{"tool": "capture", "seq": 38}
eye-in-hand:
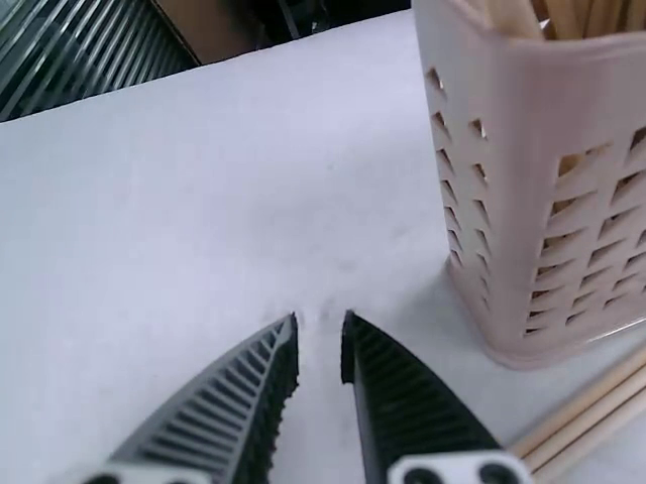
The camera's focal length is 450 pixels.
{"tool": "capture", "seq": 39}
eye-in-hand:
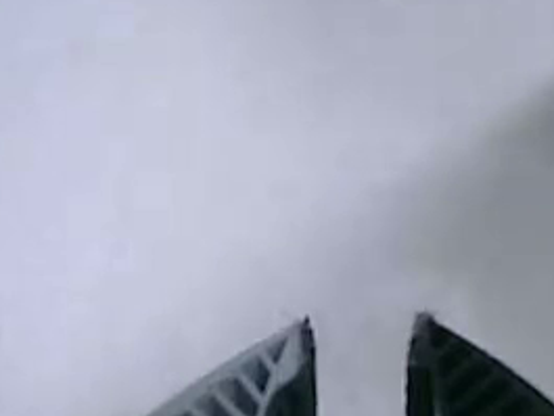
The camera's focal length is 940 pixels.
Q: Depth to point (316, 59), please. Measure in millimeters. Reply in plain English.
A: About 303 millimeters.
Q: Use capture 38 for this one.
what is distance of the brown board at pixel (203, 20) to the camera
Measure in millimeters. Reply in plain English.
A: Looks like 1132 millimeters.
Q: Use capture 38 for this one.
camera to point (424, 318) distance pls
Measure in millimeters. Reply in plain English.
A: Depth: 232 millimeters.
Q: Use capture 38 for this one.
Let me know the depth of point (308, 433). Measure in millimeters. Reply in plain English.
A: The camera is 216 millimeters from point (308, 433).
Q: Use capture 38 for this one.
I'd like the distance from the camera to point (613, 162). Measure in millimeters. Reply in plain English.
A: Somewhere near 114 millimeters.
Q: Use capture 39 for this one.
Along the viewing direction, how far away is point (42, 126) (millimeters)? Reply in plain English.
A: Roughly 331 millimeters.
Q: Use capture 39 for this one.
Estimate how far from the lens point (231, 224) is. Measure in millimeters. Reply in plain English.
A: The depth is 280 millimeters.
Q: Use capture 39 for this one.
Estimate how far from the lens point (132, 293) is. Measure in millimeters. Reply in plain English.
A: It's roughly 279 millimeters from the lens.
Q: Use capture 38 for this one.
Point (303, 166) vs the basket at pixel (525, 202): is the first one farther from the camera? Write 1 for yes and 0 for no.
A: 1
